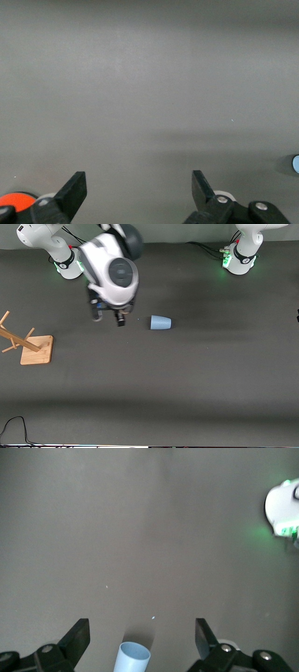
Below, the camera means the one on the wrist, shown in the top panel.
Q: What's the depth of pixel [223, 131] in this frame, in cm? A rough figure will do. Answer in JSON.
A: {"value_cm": 56}
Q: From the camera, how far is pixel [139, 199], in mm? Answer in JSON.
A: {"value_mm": 599}
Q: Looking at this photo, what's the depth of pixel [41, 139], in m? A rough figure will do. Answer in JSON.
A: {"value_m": 0.57}
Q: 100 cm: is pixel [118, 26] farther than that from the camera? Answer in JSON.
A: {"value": false}
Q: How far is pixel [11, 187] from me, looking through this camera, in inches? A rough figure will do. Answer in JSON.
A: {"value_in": 24}
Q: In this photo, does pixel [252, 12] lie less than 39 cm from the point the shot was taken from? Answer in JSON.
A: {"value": false}
